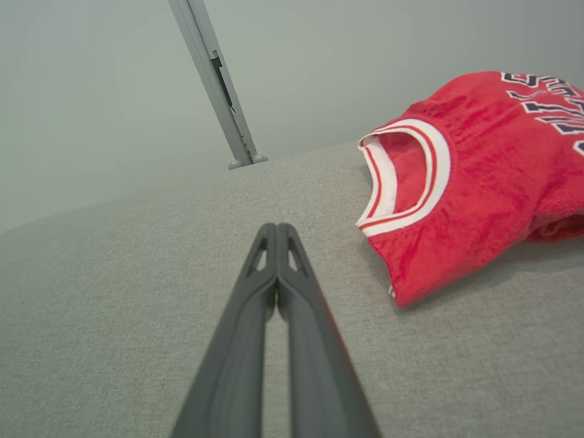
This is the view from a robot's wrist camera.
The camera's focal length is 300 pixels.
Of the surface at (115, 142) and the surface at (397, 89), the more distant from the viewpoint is the surface at (115, 142).
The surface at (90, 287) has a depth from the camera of 309 mm.
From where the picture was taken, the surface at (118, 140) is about 766 mm away.
